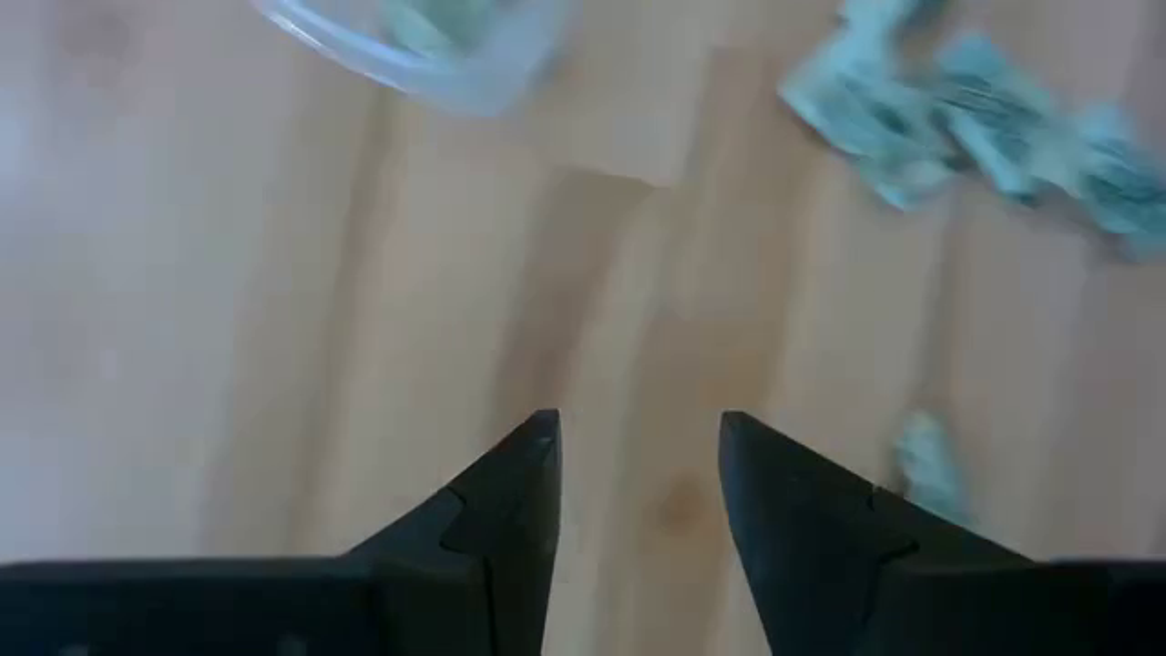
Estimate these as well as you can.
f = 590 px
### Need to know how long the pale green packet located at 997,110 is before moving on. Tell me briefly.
About 46 millimeters.

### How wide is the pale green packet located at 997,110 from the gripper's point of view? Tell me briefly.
28 millimeters

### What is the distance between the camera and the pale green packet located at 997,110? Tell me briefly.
Looks like 179 millimeters.

